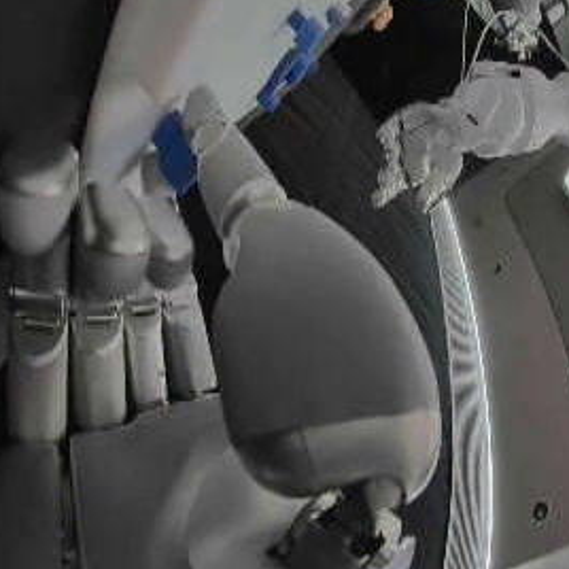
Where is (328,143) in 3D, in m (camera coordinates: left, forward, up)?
(-0.262, 1.522, 0.619)

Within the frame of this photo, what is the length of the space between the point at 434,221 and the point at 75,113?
3270 mm

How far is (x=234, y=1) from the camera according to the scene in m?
0.052

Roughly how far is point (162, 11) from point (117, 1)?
0.014 metres

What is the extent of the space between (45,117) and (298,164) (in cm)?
122.5

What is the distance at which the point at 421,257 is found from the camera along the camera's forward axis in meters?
2.090

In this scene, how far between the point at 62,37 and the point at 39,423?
0.268ft

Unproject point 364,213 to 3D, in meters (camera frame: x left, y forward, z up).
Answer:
(-0.444, 1.544, 0.300)

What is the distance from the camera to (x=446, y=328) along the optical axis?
204.9 cm

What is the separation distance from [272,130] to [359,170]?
0.778m

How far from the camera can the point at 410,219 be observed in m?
2.228

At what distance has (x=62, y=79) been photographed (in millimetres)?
47

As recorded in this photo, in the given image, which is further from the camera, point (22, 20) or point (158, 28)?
point (158, 28)

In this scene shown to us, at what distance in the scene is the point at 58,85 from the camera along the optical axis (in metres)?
0.047

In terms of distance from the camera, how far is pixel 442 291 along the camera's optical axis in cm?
227.1

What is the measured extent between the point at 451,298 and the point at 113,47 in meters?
2.559

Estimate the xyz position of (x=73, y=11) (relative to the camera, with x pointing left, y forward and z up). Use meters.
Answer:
(0.042, 0.036, 0.045)

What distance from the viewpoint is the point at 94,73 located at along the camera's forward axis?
0.185ft

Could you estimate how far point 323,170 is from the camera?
1.363 meters
